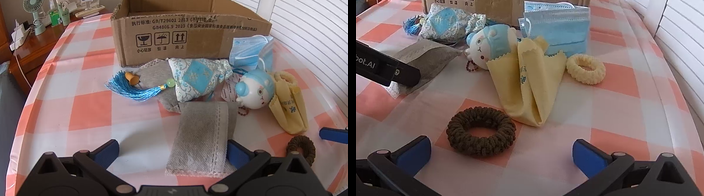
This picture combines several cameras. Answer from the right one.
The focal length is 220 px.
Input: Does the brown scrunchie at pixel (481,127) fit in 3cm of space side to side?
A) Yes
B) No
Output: B) No
